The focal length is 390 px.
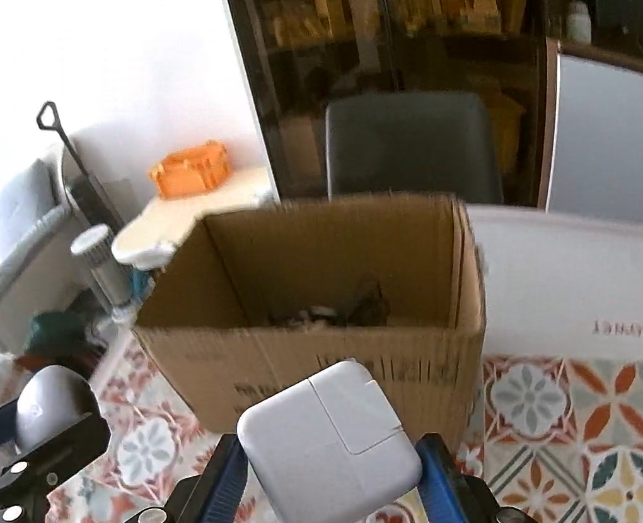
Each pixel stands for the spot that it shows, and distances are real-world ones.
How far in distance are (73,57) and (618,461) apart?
7.169 feet

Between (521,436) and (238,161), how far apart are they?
1.548 m

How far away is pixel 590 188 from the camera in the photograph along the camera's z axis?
870 millimetres

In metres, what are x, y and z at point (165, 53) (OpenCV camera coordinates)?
(-0.630, -0.894, 1.362)

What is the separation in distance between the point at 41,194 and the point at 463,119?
1.944m

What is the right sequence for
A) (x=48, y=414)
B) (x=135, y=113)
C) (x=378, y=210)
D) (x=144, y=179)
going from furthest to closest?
(x=144, y=179)
(x=135, y=113)
(x=378, y=210)
(x=48, y=414)

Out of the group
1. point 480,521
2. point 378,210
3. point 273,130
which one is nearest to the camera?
point 480,521

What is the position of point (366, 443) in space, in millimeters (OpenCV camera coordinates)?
(12, 47, 93)

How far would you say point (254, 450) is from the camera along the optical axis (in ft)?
0.311

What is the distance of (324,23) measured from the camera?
3.181ft

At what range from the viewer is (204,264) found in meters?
0.347

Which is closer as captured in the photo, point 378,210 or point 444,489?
point 444,489

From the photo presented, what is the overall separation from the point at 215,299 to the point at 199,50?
4.522 ft

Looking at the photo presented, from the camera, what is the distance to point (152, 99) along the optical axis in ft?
4.897

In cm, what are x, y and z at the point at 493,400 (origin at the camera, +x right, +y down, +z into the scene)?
(15.4, 11.8, 30.4)

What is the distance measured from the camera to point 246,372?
245 millimetres

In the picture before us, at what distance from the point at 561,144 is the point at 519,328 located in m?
0.735

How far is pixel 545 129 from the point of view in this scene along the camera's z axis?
0.903 m

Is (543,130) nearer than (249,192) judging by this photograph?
Yes

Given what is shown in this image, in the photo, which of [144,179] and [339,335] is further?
[144,179]

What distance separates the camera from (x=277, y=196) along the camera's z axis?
50.34 inches

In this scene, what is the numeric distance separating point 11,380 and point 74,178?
5.238 ft

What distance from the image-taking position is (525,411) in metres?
0.288
